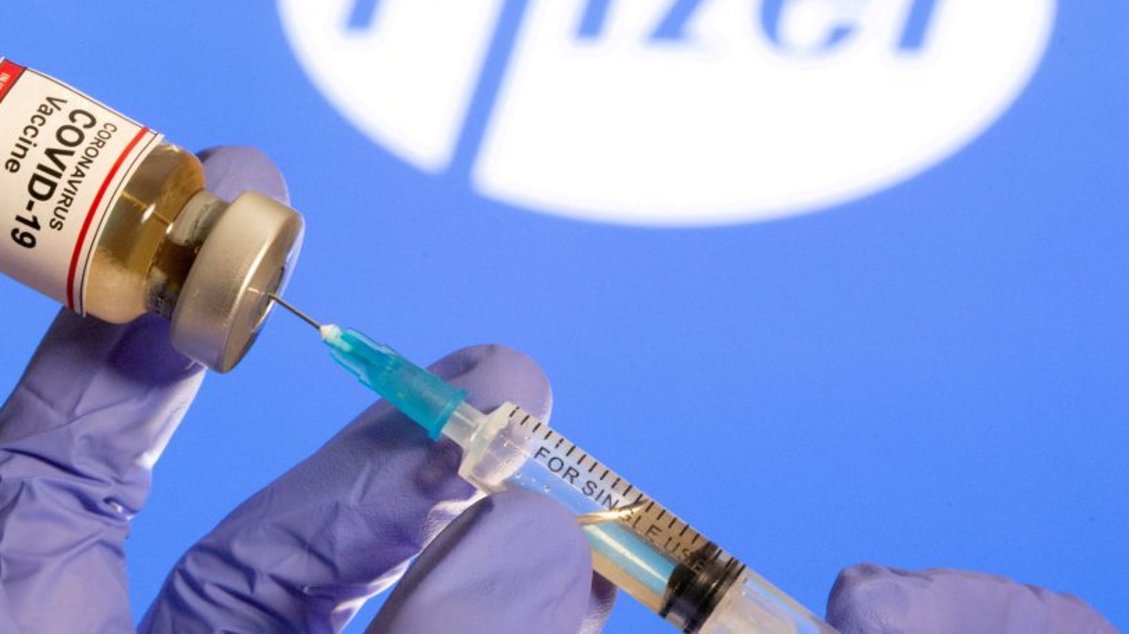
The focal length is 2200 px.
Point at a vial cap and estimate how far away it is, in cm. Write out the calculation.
Position in the image: (235, 280)
Endpoints: (197, 360), (274, 200)
Apparent span = sqrt((274 - 197)^2 + (360 - 200)^2) = 178 px
True span: about 2.0 cm
Depth = focal length * true span / apparent span = 2200 * 2.0 / 178 = 24.7 cm
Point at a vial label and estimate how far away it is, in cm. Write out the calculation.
Position in the image: (34, 181)
Endpoints: (10, 273), (57, 81)
Apparent span = sqrt((57 - 10)^2 + (273 - 81)^2) = 198 px
True span: about 2.2 cm
Depth = focal length * true span / apparent span = 2200 * 2.2 / 198 = 24.4 cm
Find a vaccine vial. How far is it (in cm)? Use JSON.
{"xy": [96, 208], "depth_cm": 24.2}
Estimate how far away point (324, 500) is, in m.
0.279
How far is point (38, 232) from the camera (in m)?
0.243
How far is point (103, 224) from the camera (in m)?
0.243
